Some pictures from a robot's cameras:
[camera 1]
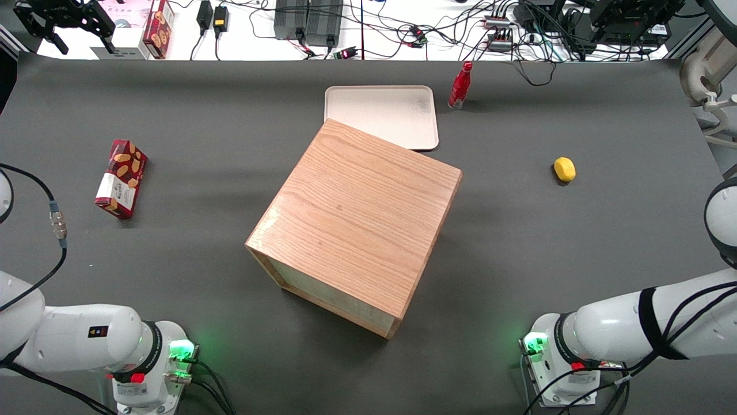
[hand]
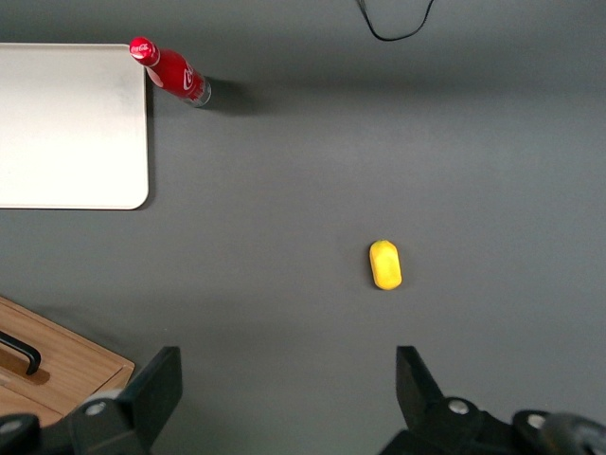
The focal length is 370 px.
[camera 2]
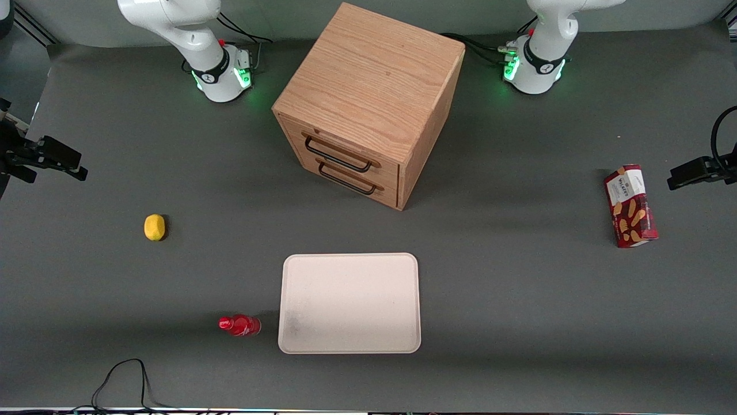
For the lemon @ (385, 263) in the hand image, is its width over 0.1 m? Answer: No.
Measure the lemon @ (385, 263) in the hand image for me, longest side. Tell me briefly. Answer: Probably 0.081 m.
